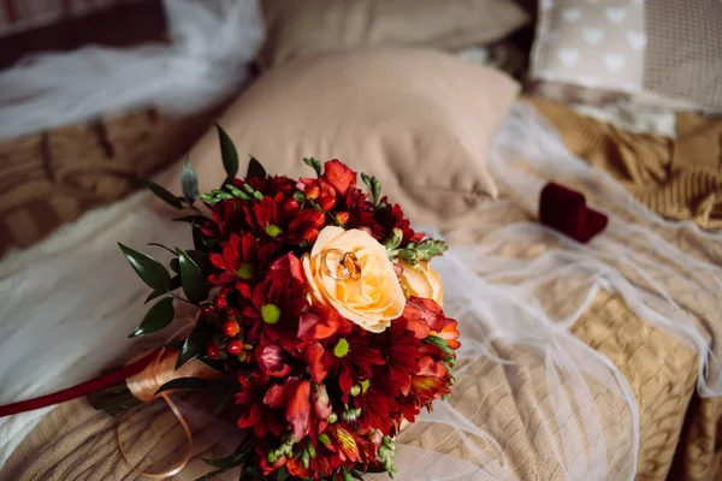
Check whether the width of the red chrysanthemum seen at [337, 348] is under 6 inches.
Yes
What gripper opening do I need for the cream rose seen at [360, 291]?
Approximately 3.1 inches
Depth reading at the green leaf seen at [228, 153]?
Approximately 28.0 inches
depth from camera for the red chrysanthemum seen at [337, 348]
Approximately 21.7 inches
